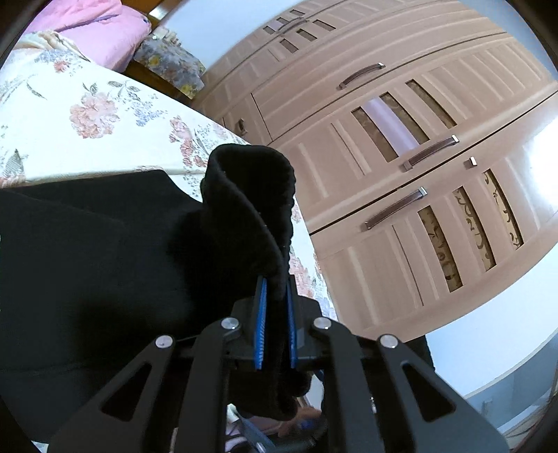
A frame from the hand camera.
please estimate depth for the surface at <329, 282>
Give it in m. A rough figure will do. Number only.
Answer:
0.60
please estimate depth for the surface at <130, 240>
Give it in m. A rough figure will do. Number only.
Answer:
0.18
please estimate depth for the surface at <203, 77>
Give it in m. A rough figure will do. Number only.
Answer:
1.25
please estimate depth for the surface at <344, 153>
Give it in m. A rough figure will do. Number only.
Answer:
0.63
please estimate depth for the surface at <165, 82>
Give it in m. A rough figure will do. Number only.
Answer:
0.98
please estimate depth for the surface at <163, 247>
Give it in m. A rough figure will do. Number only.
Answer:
0.20
